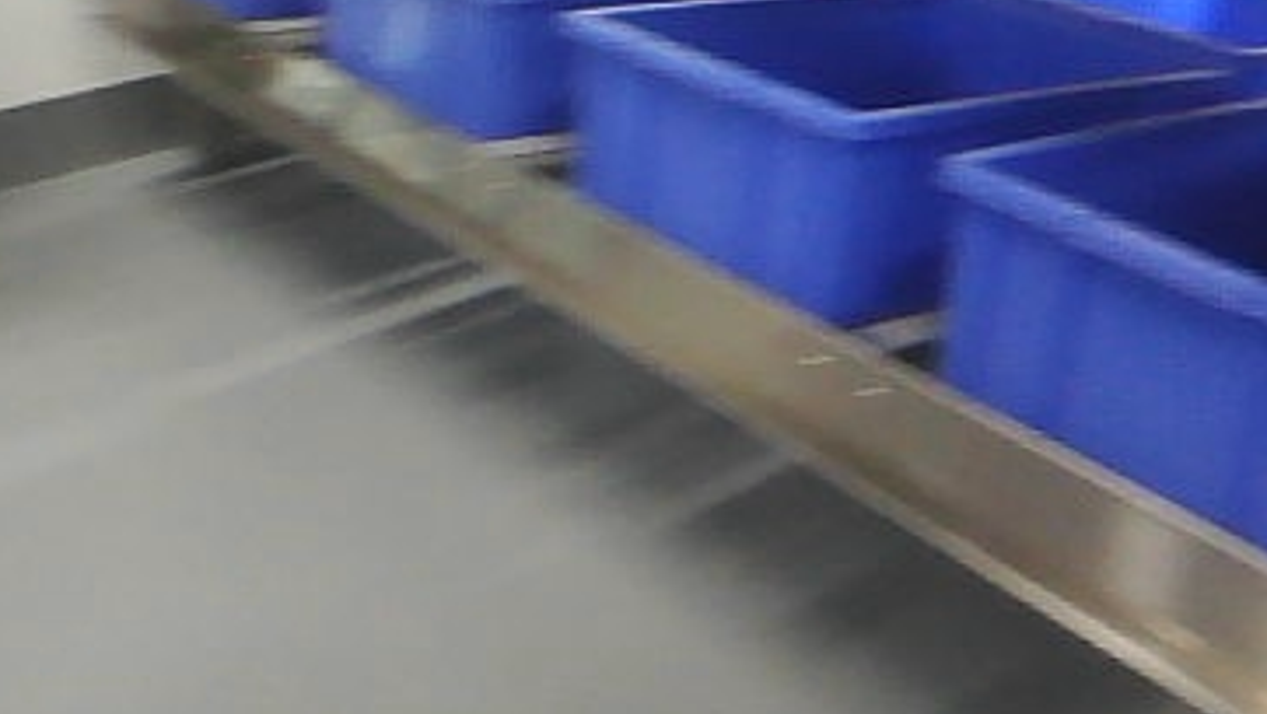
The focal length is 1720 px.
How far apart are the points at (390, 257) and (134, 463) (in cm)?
49.2
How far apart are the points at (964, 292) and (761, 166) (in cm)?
18.6
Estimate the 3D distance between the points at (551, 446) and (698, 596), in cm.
30.7
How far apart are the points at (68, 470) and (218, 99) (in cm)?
83.5
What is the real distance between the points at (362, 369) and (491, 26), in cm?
51.9
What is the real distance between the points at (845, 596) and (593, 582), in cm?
22.9
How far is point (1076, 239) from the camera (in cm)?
110.1
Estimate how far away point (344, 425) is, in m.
1.855
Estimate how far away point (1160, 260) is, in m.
1.046
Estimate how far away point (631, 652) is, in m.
1.495
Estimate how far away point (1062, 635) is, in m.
1.493
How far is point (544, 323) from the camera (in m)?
2.010
